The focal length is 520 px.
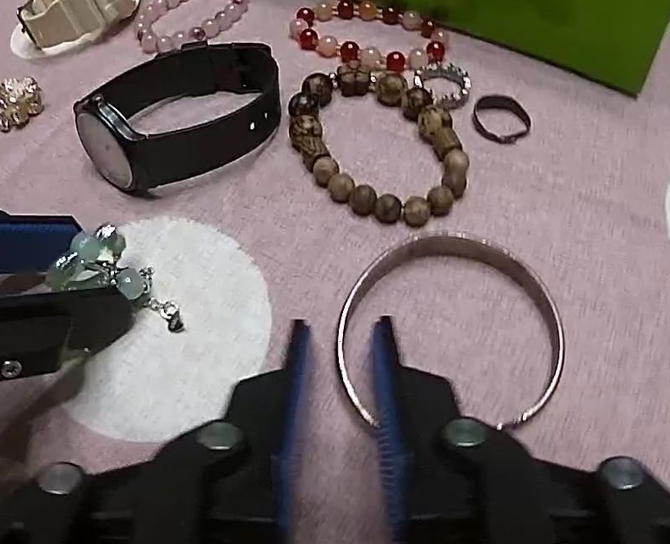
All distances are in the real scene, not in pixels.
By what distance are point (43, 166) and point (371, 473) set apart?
156mm

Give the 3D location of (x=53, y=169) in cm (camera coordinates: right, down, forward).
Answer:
(-10.5, -3.5, 17.0)

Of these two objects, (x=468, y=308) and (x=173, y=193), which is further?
(x=173, y=193)

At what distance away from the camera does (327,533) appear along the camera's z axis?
0.110 m

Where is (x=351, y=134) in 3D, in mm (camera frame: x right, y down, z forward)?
(6, -47, 173)

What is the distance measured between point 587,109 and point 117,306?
0.582 feet

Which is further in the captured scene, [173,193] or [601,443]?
[173,193]

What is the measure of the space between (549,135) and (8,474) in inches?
8.03

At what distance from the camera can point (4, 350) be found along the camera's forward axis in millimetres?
97

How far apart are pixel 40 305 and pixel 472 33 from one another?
19.1 centimetres

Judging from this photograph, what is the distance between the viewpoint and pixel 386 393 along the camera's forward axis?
3.92 inches

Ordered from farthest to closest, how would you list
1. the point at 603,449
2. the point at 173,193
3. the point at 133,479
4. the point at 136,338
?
the point at 173,193 > the point at 136,338 > the point at 603,449 > the point at 133,479

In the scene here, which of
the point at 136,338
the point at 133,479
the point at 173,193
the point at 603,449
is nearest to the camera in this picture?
the point at 133,479

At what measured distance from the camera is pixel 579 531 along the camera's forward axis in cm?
6.8

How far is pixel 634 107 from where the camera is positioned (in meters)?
0.177

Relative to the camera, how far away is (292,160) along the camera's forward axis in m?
0.168

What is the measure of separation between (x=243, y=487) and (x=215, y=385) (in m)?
0.057

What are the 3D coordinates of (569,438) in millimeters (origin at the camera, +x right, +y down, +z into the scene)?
(58, 44, 117)

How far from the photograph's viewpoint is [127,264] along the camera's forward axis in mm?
148

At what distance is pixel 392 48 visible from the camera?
0.198 metres

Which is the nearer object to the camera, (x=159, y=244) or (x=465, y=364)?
(x=465, y=364)

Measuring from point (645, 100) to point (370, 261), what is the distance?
140mm

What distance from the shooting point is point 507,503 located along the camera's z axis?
0.219ft
